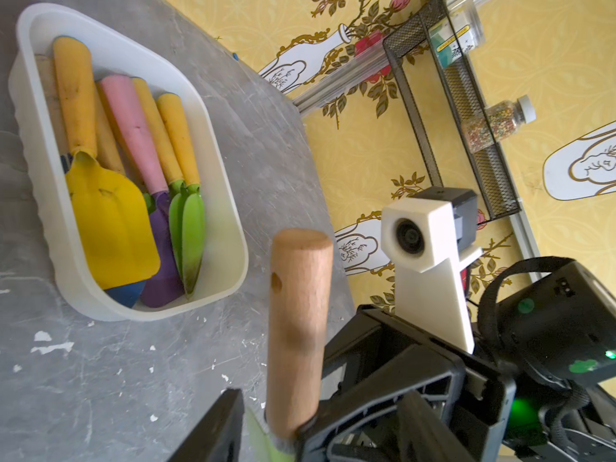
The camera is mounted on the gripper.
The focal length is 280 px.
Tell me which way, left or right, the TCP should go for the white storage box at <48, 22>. left
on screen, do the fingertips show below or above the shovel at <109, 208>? below
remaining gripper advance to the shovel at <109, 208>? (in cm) 14.3
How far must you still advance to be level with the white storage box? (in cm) 19.9
